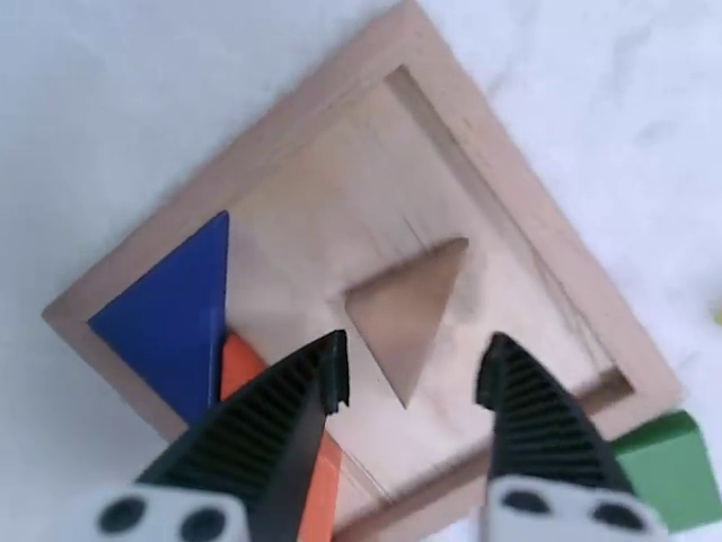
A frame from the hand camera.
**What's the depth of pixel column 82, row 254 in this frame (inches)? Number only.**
5.8

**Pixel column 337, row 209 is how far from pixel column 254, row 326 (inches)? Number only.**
1.7

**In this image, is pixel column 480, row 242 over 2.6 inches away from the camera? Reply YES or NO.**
YES

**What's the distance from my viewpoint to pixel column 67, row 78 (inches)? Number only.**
5.2

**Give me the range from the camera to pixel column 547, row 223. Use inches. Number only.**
5.3

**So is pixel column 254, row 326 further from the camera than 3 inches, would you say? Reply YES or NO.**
YES

